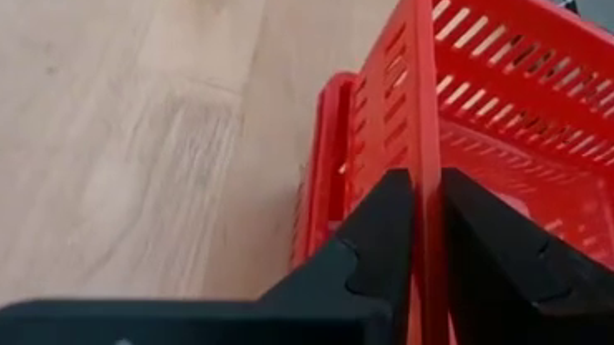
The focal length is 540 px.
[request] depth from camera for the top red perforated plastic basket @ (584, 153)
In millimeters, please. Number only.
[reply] 227
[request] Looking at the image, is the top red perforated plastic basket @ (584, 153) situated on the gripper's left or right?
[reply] right
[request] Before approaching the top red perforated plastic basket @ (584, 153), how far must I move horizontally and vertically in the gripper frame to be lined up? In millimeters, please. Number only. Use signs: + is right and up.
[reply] (80, -45)
